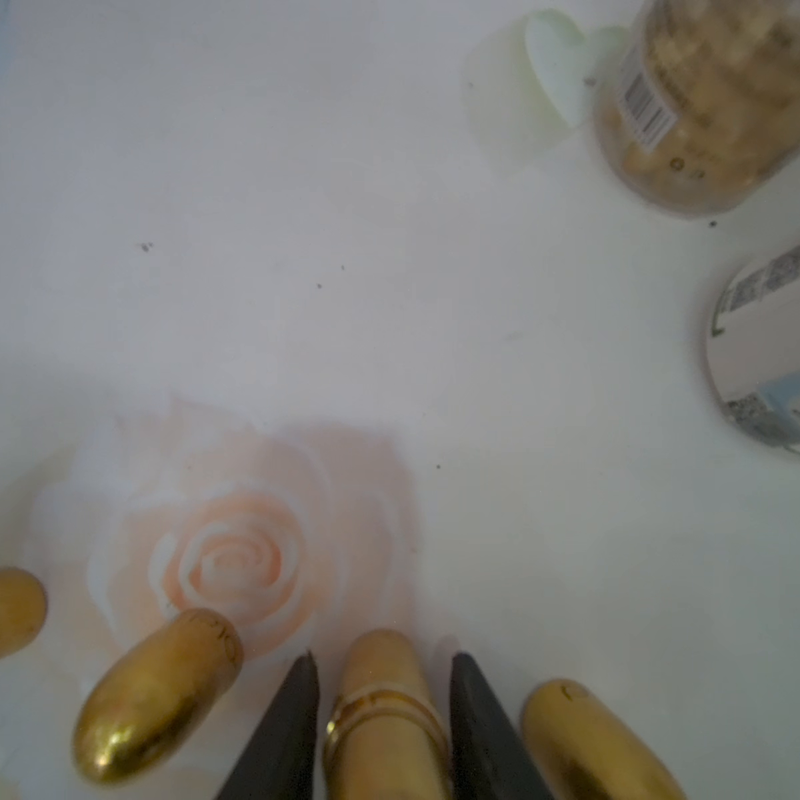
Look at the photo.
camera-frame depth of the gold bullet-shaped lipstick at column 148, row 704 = 7.1 centimeters
